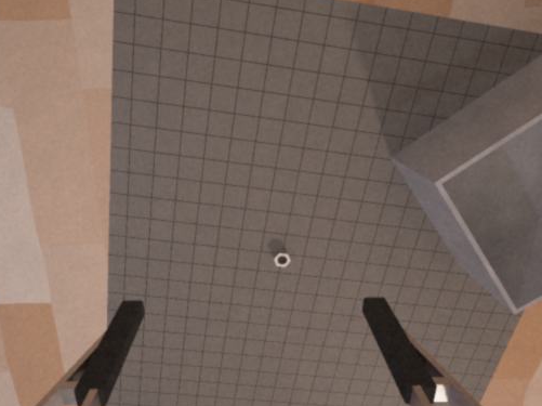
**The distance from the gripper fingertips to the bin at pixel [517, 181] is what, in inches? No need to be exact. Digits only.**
11

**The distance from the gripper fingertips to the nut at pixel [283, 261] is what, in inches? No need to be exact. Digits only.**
6

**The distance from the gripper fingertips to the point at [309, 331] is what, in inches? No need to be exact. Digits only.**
9

